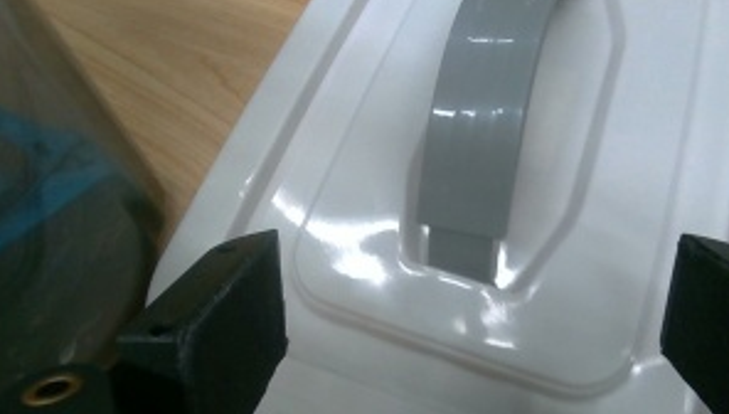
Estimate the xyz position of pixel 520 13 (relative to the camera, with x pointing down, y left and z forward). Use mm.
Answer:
(-49, -40, 136)

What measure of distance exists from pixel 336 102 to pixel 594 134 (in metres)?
0.084

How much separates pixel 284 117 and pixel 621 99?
0.357 feet

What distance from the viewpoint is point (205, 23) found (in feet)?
0.722

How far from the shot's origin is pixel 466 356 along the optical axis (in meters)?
0.137

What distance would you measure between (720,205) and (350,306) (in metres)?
0.110

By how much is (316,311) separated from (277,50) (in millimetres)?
107

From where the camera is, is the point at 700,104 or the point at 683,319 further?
the point at 700,104

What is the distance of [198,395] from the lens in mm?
68

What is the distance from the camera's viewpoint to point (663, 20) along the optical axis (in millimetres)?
179

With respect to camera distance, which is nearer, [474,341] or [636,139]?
[474,341]

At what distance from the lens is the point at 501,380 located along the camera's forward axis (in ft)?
0.446

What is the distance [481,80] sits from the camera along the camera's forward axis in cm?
13.3

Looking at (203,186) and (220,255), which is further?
(203,186)

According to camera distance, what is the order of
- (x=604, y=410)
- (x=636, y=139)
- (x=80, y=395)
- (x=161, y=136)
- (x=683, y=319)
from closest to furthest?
(x=80, y=395)
(x=683, y=319)
(x=604, y=410)
(x=636, y=139)
(x=161, y=136)

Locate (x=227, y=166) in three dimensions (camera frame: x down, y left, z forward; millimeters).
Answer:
(-12, 42, 173)

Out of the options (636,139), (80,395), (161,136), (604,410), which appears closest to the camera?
(80,395)

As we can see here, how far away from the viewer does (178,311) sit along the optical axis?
0.073 meters

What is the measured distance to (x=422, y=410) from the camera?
0.135 m

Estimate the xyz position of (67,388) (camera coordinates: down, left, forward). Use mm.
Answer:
(22, 35, 66)

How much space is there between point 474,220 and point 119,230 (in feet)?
0.330

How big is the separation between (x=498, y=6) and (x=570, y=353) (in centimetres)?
9.3

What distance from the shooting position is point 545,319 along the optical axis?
0.451 ft
